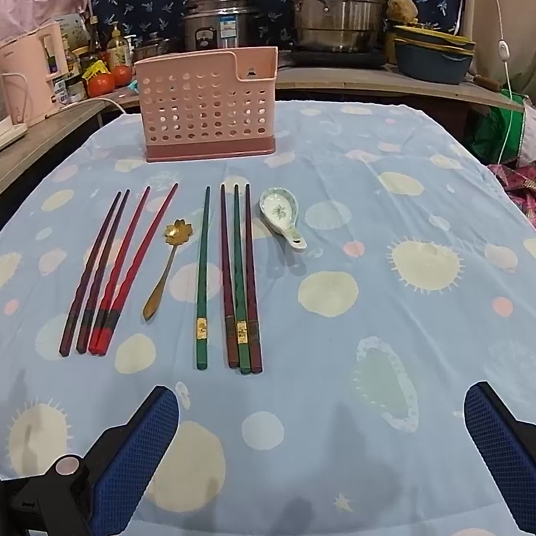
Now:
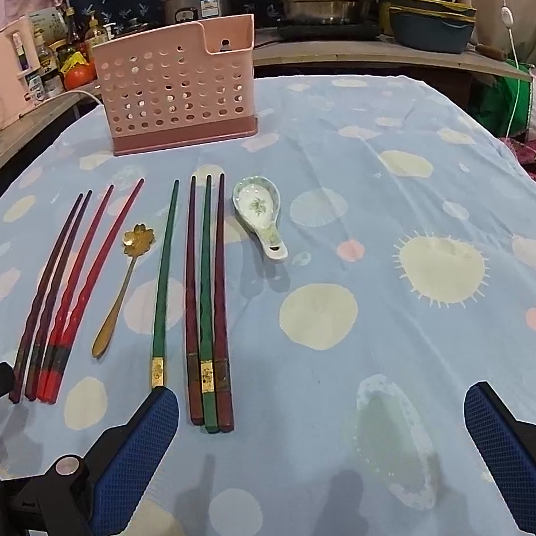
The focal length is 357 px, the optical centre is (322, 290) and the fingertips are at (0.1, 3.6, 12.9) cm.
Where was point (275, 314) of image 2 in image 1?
[294, 291]
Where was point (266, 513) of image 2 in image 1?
[287, 429]
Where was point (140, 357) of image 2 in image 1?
[186, 318]
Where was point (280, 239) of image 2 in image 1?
[300, 235]
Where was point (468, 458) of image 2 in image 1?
[443, 399]
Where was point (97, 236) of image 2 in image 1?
[139, 227]
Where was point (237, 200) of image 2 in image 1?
[262, 206]
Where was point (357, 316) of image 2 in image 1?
[358, 295]
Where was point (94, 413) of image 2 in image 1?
[144, 361]
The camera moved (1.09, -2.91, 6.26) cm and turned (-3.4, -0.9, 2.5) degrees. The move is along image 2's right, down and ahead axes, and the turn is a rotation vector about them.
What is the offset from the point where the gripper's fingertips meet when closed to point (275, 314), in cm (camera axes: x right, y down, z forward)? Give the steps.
Match in image 1: (294, 291)
Lens distortion: small
With the camera's turn undone = (294, 291) rotated by (3.4, 0.9, -2.5) degrees = (299, 271)
Disparity in y = 271 - 314 = -43 px
Pixels from centre = 271 - 290 = -19 px
Depth = (focal length * move down - pixels from centre * move ahead) / disparity = (357 * (-2.91) - (-19) * 6.26) / (-43) = (-1038.87 - (-118.94)) / (-43) = -919.93 / (-43) = 21.4 cm
Right of the camera = (x - centre x) * depth / focal length = (275 - 322) * 21.4 / 357 = -2.8 cm
Down from the camera = (y - centre y) * depth / focal length = (314 - 290) * 21.4 / 357 = 1.4 cm
Offset = (right, down, depth) - fingertips = (-2.8, 1.4, 21.4) - (0.1, 3.6, 12.9) = (-2.9, -2.2, 8.5) cm
Would closing now pinch that exact spot? no
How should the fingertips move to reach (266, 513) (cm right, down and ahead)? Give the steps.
Match in image 1: (287, 429)
Lens distortion: too large to triangulate
Depth: about 13.5 cm
Right of the camera: about -2.5 cm
Down from the camera: about 9.9 cm
Offset = (right, down, depth) - fingertips = (-2.5, 9.9, 13.5) - (0.1, 3.6, 12.9) = (-2.6, 6.3, 0.6) cm
Would closing now pinch that exact spot? no
